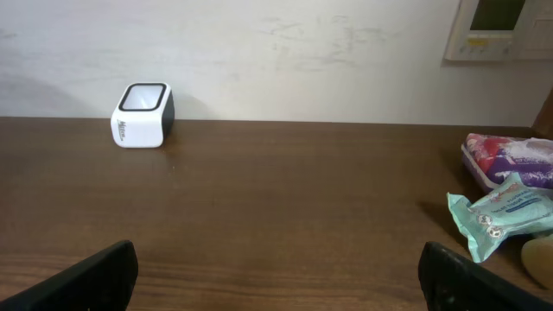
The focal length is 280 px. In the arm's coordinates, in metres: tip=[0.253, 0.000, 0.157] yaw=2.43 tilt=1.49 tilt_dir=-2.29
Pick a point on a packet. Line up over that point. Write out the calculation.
Packet: at (511, 212)
Spot straight below the gripper: below the image
Error right in the image: about 0.261 m
Error up in the image: about 0.169 m
Image right, in the arm's axes = (cos(yaw), sin(yaw)) = (cos(2.43), sin(2.43)) = (-0.757, 0.653)
Image up, in the arm's axes = (-sin(yaw), cos(yaw)) = (-0.653, -0.757)
Move = error right * image right + error up * image up = 0.261 * (-0.757, 0.653) + 0.169 * (-0.653, -0.757) = (-0.308, 0.042) m
New position = tip + move = (0.253, 0.000) + (-0.308, 0.042) = (-0.055, 0.042) m
Distance to move = sqrt((-0.308)^2 + 0.042^2) = 0.311 m
Lined up before the move (within 0.02 m)? 0.311 >= 0.02, so no
